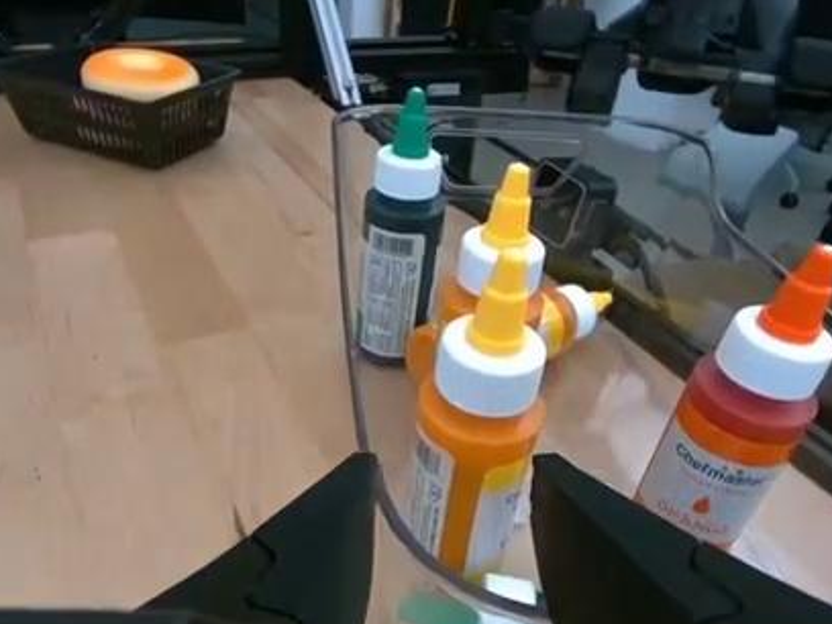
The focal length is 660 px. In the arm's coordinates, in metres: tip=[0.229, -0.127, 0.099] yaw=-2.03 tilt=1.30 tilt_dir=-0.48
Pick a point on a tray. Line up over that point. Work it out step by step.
Tray: pixel (604, 417)
Going straight down, the gripper lands: below the picture
Offset right in the picture ≈ 0.100 m
Offset up in the picture ≈ 0.160 m
Picture right, in the arm's axes = (cos(yaw), sin(yaw)) = (cos(-2.03), sin(-2.03)) = (-0.443, -0.896)
Picture up, in the arm's axes = (-sin(yaw), cos(yaw)) = (0.896, -0.443)
Move = offset right · picture right + offset up · picture up = 0.100 · (-0.443, -0.896) + 0.160 · (0.896, -0.443) = (0.099, -0.160) m
Target = tip + move = (0.229, -0.127) + (0.099, -0.160) = (0.328, -0.287) m
Distance to move = √(0.099² + (-0.160)²) = 0.188 m
Already lined up (within 0.02 m)? 0.188 ≥ 0.02, so no
